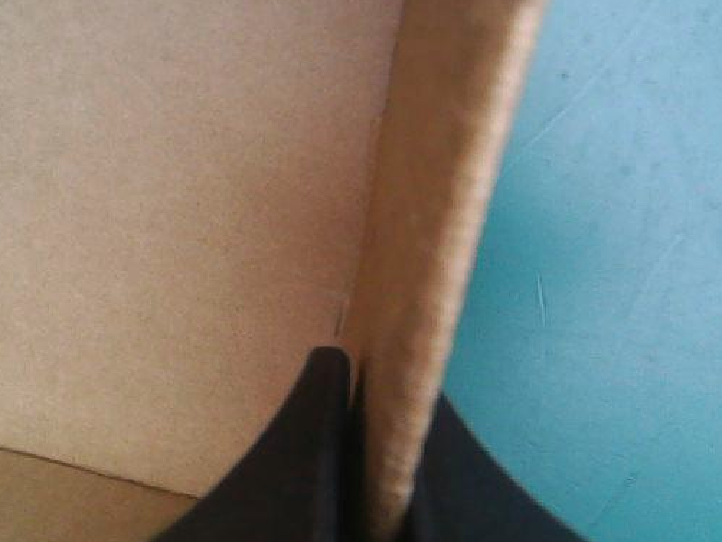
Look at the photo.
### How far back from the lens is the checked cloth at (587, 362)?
This photo doesn't show any checked cloth.

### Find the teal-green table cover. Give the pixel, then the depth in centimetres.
(662, 263), 17 centimeters

